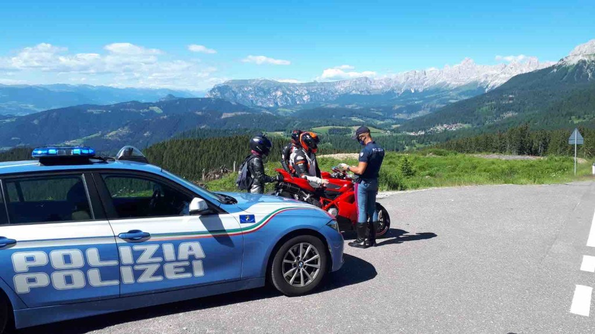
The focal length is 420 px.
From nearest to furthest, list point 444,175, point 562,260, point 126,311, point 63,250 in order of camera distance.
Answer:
point 63,250, point 126,311, point 562,260, point 444,175

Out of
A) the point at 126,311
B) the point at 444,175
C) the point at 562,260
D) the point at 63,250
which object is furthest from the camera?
the point at 444,175

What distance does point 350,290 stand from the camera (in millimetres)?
5367

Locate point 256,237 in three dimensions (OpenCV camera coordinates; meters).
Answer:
(-0.47, 0.82, 4.84)

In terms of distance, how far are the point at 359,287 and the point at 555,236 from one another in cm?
484

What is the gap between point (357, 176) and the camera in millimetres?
7242

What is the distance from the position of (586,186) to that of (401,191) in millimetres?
6865

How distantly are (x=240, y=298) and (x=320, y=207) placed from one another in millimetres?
2856

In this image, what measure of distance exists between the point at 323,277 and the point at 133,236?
7.88ft

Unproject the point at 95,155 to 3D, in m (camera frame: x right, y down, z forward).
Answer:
(-2.26, -0.12, 4.69)

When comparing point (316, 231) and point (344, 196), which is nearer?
point (316, 231)

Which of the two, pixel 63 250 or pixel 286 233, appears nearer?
pixel 63 250

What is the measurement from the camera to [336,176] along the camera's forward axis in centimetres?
803

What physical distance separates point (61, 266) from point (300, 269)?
2.56 metres

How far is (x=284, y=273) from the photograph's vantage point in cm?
503

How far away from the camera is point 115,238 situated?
4180mm

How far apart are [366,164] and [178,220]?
346 centimetres

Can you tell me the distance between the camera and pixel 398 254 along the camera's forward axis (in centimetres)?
695

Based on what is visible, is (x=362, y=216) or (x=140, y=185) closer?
(x=140, y=185)

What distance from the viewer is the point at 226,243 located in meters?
4.69

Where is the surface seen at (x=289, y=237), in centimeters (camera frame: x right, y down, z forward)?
(-10, 85, 507)

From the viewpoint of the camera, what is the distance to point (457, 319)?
176 inches

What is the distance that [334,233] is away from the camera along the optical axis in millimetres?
5367
